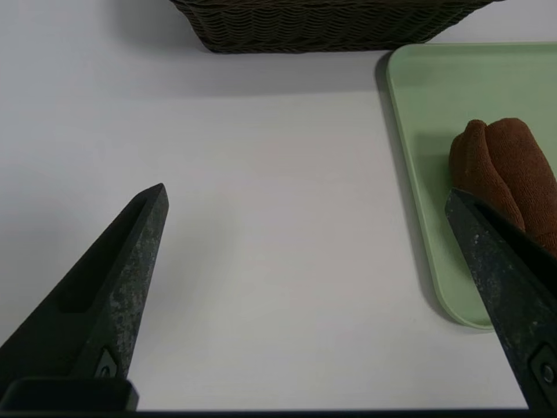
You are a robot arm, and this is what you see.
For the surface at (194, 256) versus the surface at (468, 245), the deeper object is the surface at (194, 256).
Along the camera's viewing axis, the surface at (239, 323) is 27.6 cm out.
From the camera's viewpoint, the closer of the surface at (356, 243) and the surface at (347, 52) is the surface at (356, 243).
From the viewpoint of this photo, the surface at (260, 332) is 27.5 cm away.
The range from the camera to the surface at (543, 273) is 8.8 cm.
